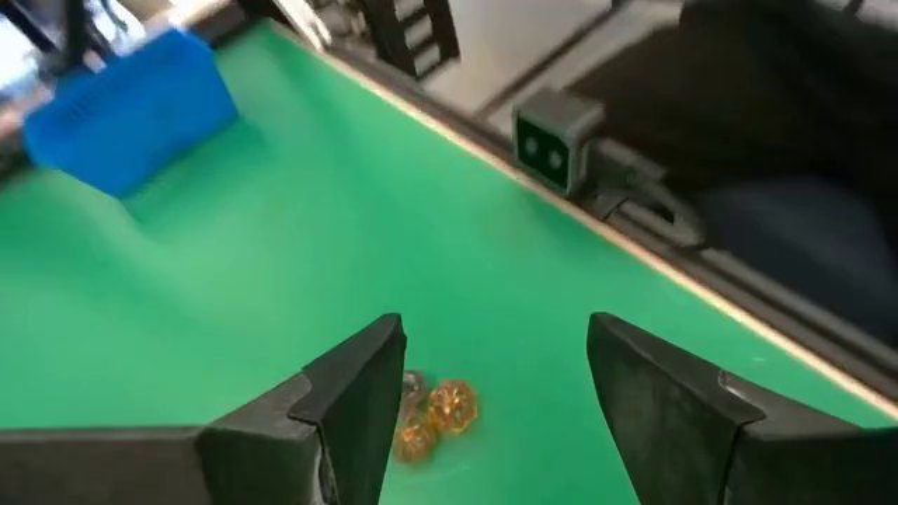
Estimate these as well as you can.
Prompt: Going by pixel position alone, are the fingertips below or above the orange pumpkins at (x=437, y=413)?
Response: Above.

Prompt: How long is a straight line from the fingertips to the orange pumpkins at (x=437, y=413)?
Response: 11.1 cm.

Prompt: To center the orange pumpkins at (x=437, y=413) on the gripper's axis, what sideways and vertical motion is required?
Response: 1.8 cm to the left, 8.2 cm down.

